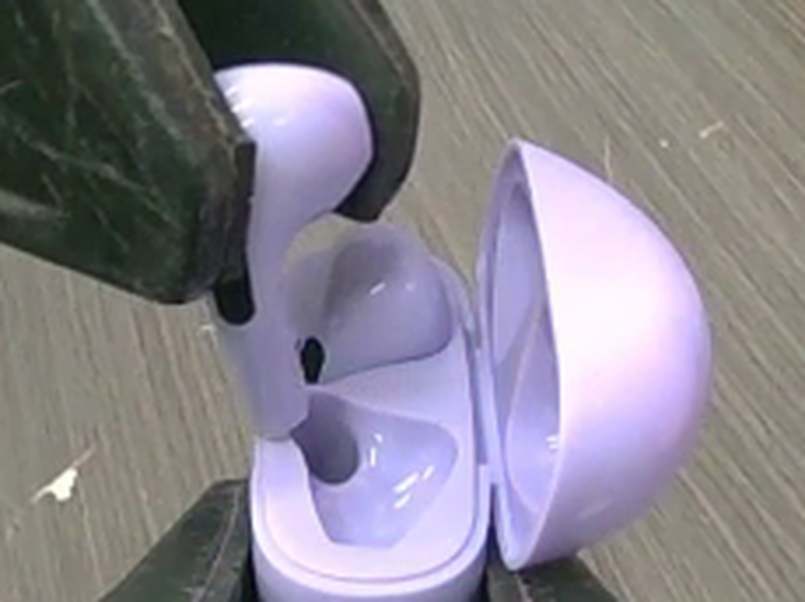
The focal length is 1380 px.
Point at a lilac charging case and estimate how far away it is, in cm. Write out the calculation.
Location: (519, 442)
Endpoints: (255, 573), (653, 225)
Apparent span = sqrt((653 - 255)**2 + (573 - 225)**2) = 529 px
True span ~ 4.5 cm
Distance = focal length * true span / apparent span = 1380 * 4.5 / 529 = 11.7 cm
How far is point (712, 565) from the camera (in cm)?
34.1
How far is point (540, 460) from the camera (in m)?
0.112
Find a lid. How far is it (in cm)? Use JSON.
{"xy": [596, 327], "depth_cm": 11.0}
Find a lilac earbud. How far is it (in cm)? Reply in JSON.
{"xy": [309, 124], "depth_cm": 10.4}
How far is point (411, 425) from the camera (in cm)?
12.4
